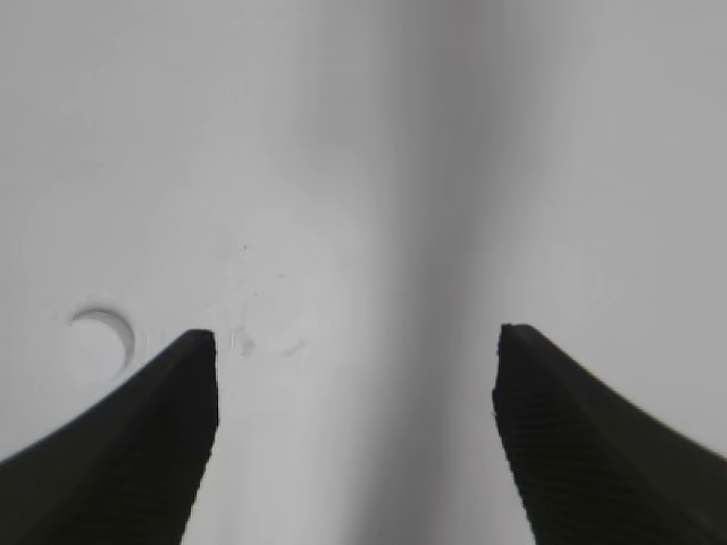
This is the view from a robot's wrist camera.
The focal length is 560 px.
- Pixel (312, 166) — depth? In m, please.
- Around 0.295 m.
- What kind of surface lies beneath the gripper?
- A plain, pale surface with faint marks
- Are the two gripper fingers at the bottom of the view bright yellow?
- No, they are black.
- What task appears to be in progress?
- Possibly reaching for the small round object
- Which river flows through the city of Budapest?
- The Danube flows through Budapest.
